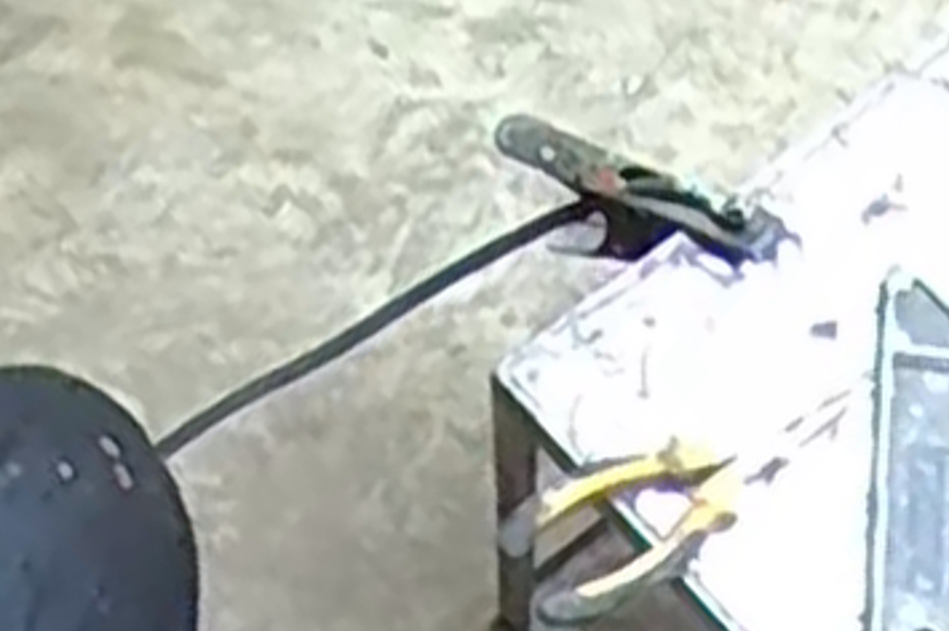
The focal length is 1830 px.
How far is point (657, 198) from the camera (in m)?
0.792
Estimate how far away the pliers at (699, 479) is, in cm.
72.0
